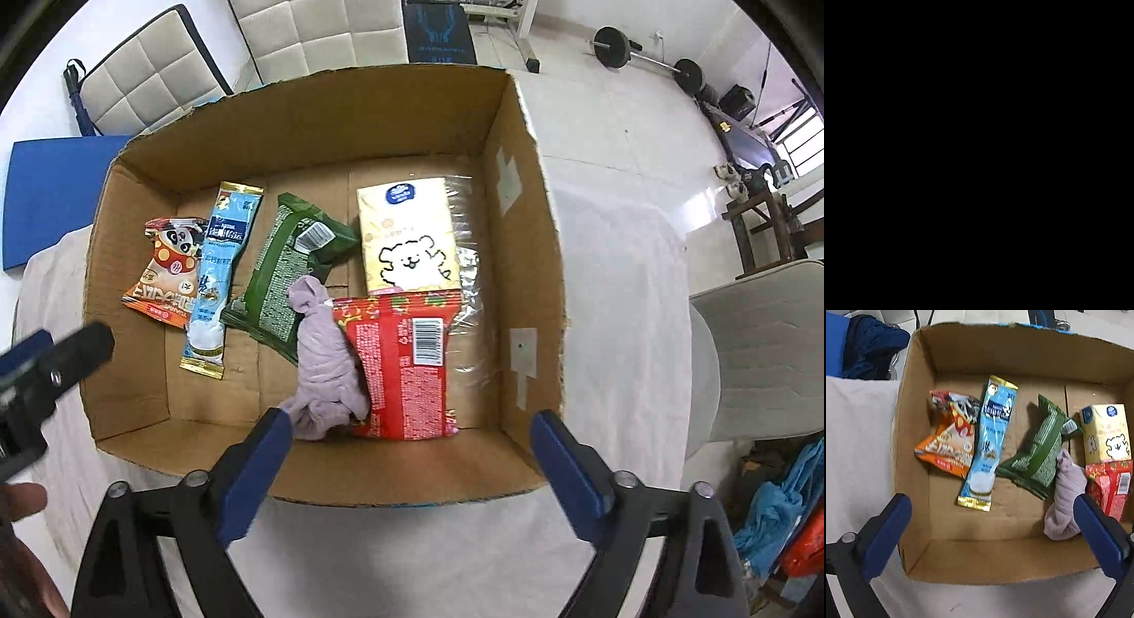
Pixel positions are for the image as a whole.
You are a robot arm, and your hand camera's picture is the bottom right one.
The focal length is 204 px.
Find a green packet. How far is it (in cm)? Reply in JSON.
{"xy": [1039, 449], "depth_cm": 21.9}
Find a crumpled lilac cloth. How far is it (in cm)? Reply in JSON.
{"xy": [1066, 495], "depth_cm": 21.4}
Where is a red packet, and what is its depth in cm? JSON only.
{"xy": [1111, 485], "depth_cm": 20.6}
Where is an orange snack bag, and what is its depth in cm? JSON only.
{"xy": [945, 442], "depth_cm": 20.1}
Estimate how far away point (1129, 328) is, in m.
1.266
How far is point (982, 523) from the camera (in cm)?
23.2
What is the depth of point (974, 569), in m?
0.152
